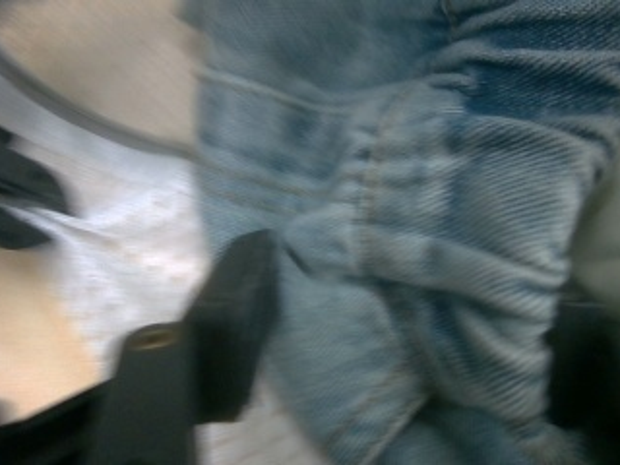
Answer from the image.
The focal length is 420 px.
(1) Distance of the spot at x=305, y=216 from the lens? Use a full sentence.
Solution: The spot at x=305, y=216 has a depth from the camera of 4.3 inches.
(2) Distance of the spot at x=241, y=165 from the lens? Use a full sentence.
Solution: The spot at x=241, y=165 has a depth from the camera of 4.6 inches.
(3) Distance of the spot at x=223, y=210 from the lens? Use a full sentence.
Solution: The spot at x=223, y=210 has a depth from the camera of 4.4 inches.
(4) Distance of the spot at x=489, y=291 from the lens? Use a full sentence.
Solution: The spot at x=489, y=291 has a depth from the camera of 3.1 inches.
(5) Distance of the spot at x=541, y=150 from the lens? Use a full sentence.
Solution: The spot at x=541, y=150 has a depth from the camera of 3.3 inches.
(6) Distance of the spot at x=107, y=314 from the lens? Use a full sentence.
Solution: The spot at x=107, y=314 has a depth from the camera of 4.0 inches.
